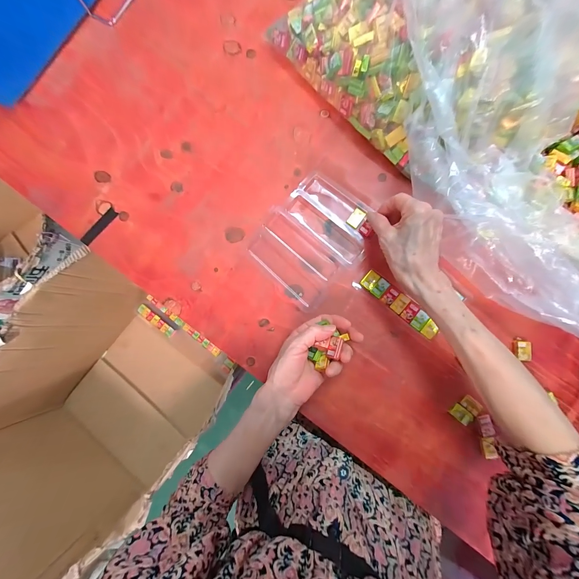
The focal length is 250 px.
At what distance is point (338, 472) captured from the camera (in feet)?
1.142

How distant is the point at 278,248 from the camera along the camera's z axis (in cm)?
37.0

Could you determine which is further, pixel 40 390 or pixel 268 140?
pixel 40 390

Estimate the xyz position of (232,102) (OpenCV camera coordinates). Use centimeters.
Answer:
(-9.0, -29.7, 40.4)

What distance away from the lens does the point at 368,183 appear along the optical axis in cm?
37.5

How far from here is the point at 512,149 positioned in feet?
1.077

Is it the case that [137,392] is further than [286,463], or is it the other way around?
[137,392]

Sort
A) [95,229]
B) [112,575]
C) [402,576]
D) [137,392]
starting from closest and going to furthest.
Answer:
[112,575], [402,576], [95,229], [137,392]

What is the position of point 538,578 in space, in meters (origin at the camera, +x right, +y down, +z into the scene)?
(0.187, 0.217, 0.191)

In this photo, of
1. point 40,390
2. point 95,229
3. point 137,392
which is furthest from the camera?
point 137,392

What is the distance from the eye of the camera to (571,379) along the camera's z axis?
33.4 cm

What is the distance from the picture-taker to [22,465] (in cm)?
58.1

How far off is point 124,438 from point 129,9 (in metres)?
0.966

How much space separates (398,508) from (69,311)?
695 millimetres

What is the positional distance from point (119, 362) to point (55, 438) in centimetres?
21.9

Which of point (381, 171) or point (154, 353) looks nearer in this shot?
point (381, 171)

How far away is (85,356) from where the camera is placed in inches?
26.60

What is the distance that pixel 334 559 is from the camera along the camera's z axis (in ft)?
0.922

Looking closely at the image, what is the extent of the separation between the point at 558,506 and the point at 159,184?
0.569 metres

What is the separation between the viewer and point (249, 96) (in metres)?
0.403

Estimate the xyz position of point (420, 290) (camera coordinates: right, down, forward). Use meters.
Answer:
(0.140, 0.001, 0.271)

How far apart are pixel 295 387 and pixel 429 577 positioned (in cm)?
28.9

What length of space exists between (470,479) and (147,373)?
0.776 meters
